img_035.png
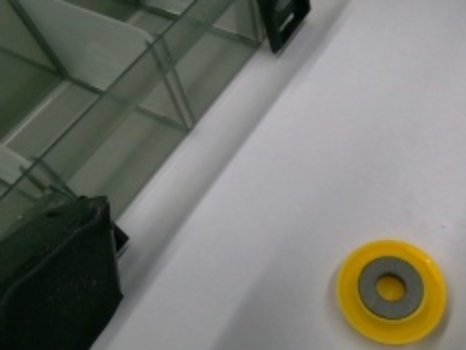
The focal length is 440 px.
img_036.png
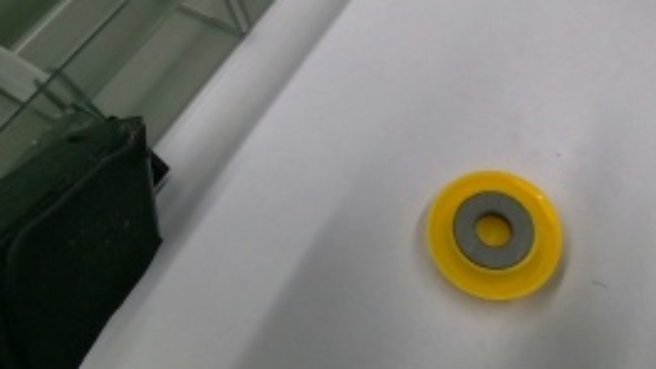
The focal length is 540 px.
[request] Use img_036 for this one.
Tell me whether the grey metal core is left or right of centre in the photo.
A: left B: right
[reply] B
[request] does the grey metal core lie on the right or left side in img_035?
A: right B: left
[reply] A
